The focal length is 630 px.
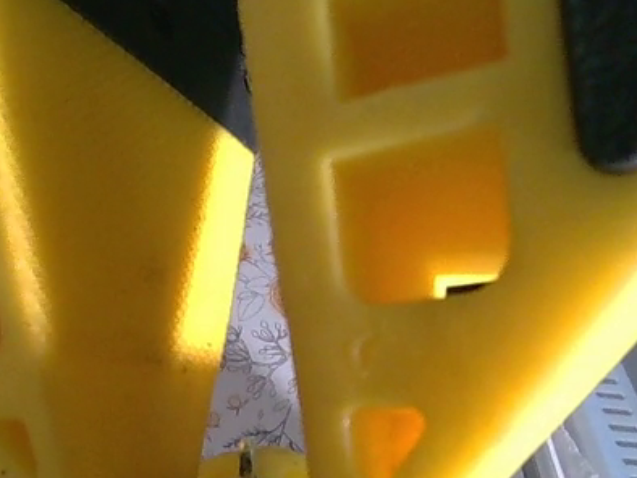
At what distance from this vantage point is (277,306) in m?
0.40

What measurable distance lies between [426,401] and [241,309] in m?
0.35

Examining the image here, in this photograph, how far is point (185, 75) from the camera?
8.4 cm

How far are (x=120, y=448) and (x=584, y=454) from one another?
1.186 ft

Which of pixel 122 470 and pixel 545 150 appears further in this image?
pixel 122 470

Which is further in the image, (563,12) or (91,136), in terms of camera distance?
(91,136)

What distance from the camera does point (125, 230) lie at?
0.07 m

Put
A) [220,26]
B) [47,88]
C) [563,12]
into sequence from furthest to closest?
[220,26]
[47,88]
[563,12]

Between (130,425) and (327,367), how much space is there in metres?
0.03

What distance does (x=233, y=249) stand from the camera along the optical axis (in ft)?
0.29

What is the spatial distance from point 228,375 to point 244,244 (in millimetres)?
108

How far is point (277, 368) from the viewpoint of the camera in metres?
0.36

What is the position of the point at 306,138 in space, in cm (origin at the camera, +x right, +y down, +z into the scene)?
(-0.1, -0.7, 4.4)

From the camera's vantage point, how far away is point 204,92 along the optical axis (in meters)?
0.09

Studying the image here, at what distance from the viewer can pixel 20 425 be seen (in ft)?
0.18

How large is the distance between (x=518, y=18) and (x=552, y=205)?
0.037 feet

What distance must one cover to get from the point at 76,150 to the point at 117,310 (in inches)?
0.66

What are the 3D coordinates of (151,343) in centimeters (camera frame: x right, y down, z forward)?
(-1.8, 1.1, 6.7)

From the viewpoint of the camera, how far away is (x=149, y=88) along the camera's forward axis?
75mm

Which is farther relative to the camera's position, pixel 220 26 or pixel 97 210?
pixel 220 26

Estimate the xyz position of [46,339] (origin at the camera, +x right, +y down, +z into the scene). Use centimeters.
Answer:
(-2.5, 0.9, 5.4)

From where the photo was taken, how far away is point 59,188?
58 mm

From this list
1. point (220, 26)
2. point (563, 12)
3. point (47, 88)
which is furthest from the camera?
point (220, 26)
